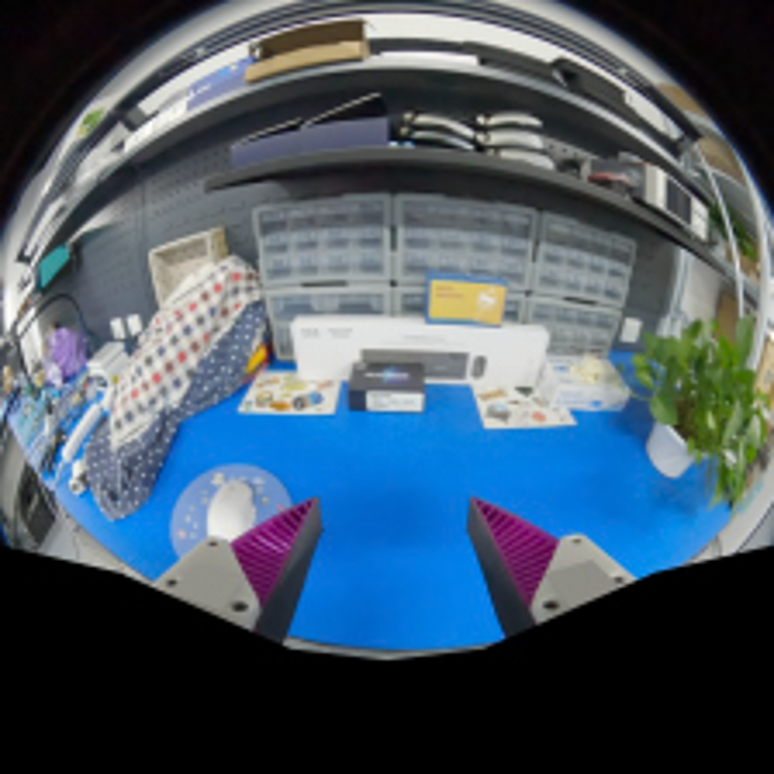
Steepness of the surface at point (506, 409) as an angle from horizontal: 1°
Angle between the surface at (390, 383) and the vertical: 83°
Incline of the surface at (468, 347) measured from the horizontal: 88°
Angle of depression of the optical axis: 37°
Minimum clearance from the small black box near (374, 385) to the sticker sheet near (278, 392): 3.3 cm
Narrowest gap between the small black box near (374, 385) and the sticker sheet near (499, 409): 11.0 cm
